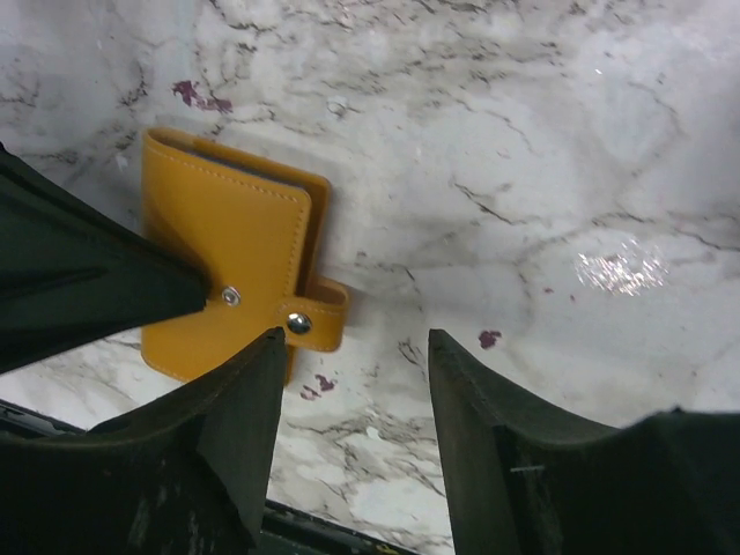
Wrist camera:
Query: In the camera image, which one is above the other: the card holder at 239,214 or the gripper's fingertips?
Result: the card holder at 239,214
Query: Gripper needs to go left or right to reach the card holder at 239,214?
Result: left
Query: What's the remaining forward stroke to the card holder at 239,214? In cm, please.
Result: 4.3 centimeters
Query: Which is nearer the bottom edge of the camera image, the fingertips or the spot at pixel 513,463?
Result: the spot at pixel 513,463
